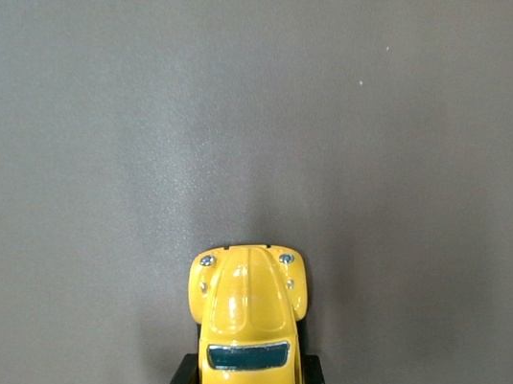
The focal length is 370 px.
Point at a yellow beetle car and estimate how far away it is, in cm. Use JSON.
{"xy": [246, 289], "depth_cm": 13.6}
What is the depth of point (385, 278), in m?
0.161
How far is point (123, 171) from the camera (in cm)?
15.7
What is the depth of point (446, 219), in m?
0.160
